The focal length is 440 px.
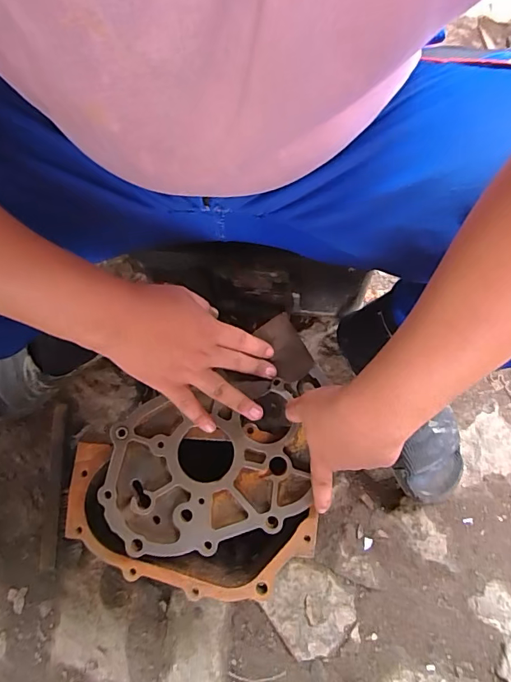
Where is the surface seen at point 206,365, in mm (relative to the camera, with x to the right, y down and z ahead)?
(-49, 25, 443)

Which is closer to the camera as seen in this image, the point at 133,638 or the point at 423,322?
the point at 423,322

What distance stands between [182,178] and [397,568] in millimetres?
637

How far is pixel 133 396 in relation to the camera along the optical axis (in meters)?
0.764

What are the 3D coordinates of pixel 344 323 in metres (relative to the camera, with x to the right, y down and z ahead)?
(0.143, -0.028, 0.710)

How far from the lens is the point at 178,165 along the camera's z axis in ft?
1.118

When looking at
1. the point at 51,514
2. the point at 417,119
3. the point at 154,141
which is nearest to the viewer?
the point at 154,141

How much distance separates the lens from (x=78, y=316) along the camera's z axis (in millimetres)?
363

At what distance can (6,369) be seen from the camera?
2.379 feet

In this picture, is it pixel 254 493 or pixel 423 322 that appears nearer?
pixel 423 322

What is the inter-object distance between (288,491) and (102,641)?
0.407 metres

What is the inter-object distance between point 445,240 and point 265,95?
0.190 m

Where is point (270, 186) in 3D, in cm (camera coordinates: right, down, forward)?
(1.3, -13.4, 38.6)

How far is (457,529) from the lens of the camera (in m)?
0.697

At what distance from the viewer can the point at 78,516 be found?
49.1 centimetres

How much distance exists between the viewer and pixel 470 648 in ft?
2.099

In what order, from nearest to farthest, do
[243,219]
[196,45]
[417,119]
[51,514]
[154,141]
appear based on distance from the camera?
1. [196,45]
2. [154,141]
3. [417,119]
4. [243,219]
5. [51,514]

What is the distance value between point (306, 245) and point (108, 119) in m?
0.226

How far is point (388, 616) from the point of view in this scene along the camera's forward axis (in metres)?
0.659

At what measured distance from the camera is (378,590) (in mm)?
668

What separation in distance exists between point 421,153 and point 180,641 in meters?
0.689

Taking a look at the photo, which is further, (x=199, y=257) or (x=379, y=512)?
(x=379, y=512)

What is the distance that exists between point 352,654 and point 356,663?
0.012m
